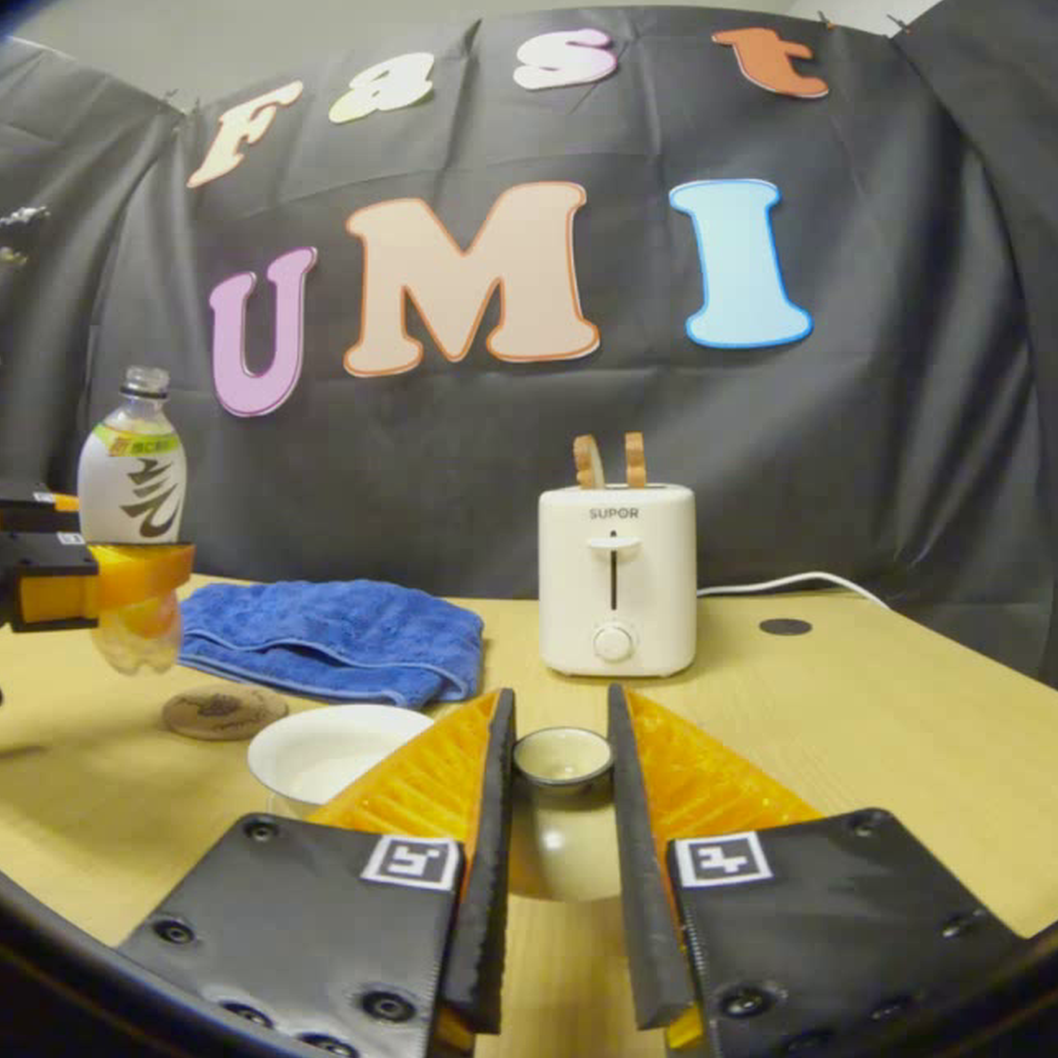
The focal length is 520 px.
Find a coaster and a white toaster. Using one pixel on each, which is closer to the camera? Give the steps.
Coaster: at (217, 713), depth ≈ 28.0 cm
White toaster: at (611, 529), depth ≈ 40.7 cm
Comparison: 28.0 < 40.7
Closer to the camera: coaster
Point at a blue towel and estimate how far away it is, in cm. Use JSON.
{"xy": [342, 639], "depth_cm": 39.1}
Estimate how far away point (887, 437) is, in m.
0.617
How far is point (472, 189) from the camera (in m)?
0.682
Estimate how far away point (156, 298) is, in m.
0.769
